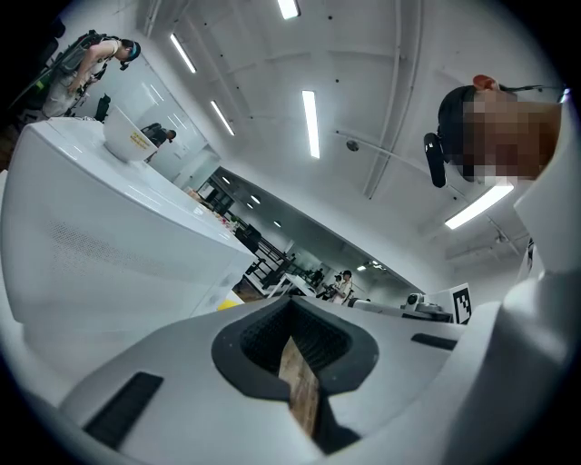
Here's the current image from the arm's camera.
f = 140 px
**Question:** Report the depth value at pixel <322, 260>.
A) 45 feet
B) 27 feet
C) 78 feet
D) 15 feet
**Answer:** D

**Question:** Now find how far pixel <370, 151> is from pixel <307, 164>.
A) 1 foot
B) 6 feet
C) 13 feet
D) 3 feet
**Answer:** B

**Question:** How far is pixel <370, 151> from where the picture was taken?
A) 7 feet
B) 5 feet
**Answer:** A

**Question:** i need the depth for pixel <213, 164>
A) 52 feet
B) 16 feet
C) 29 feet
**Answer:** B

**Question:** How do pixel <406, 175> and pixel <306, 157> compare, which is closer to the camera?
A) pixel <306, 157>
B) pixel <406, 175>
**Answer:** B

